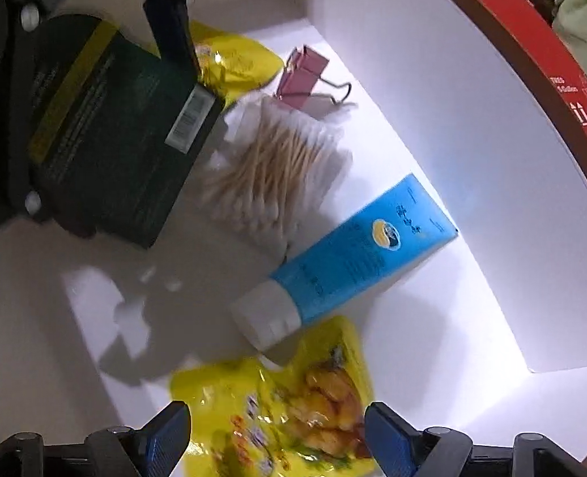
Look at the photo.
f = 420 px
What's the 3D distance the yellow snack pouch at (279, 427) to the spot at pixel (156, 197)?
11.4 cm
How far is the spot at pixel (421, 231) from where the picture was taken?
22.6 cm
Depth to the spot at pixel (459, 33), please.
17.6 cm
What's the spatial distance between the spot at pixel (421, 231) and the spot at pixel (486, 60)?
10.0 cm
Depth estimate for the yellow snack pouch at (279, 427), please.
17.1 cm
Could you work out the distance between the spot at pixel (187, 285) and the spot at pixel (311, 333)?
6.5 cm
